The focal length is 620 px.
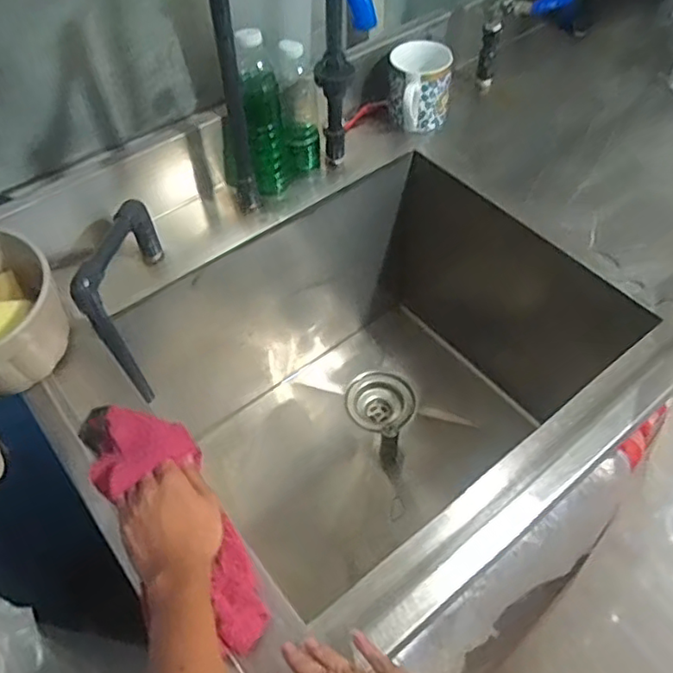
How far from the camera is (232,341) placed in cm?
106.1

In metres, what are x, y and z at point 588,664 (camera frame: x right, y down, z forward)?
(0.314, 0.409, 0.767)

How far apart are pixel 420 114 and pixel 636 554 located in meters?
0.64

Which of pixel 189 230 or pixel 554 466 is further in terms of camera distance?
pixel 189 230

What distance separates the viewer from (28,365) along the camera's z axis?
0.62 metres

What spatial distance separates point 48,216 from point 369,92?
0.55 metres

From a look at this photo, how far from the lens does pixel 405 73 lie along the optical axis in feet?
2.85

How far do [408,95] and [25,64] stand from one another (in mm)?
498

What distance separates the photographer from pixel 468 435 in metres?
1.03

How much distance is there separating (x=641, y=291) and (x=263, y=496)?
614mm

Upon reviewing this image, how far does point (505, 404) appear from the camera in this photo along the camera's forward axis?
1.03m

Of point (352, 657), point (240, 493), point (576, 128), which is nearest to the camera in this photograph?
point (352, 657)

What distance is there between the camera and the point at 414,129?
0.92 m

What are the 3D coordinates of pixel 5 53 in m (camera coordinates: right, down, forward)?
(-0.390, -0.333, 0.727)

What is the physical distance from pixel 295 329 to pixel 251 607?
621 mm

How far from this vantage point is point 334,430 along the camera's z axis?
3.339 feet

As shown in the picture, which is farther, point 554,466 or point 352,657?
point 554,466

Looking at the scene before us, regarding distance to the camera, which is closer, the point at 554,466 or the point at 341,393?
the point at 554,466

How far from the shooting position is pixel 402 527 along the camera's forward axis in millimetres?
930

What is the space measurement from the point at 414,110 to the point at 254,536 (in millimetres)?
674

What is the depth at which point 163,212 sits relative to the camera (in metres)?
0.82

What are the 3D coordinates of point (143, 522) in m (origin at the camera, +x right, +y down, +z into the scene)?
(-0.167, 0.161, 0.532)

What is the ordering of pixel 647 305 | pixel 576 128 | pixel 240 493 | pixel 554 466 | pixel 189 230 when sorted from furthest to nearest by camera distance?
pixel 576 128, pixel 240 493, pixel 189 230, pixel 647 305, pixel 554 466
